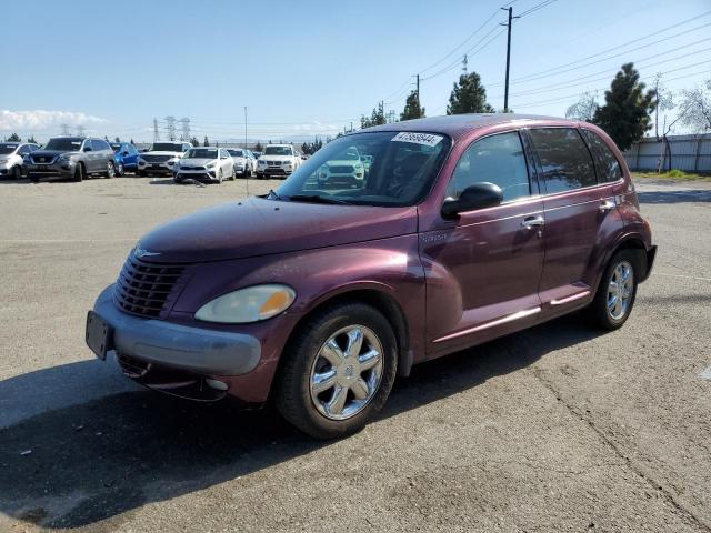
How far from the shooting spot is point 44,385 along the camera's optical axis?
399cm

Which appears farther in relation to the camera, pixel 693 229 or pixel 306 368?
pixel 693 229

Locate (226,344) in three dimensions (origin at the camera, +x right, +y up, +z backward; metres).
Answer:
(-0.63, -0.38, -2.88)

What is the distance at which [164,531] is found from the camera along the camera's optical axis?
2533 mm

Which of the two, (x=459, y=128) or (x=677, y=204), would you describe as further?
(x=677, y=204)

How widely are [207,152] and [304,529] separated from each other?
25.8m

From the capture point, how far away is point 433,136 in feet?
13.4

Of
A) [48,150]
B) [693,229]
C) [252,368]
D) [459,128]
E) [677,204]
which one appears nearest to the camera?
[252,368]

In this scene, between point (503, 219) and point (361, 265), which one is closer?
point (361, 265)

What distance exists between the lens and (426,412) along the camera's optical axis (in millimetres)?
3682

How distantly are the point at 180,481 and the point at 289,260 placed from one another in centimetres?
123

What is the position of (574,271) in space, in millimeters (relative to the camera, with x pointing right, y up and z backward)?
(1735, -40, -4656)

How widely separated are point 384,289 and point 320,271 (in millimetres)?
425

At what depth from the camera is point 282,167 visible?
30969 millimetres

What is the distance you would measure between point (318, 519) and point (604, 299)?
345cm

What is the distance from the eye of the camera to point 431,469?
119 inches

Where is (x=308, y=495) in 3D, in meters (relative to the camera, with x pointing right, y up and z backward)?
(-0.22, -1.09, -2.80)

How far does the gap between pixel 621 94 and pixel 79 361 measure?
56.4 meters

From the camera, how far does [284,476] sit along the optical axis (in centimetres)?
296

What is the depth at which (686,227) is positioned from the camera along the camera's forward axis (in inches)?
497

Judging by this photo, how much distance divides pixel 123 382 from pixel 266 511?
186cm

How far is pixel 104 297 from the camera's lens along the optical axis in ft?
12.0

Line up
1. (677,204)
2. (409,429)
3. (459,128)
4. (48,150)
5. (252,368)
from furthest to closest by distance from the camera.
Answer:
(48,150) → (677,204) → (459,128) → (409,429) → (252,368)
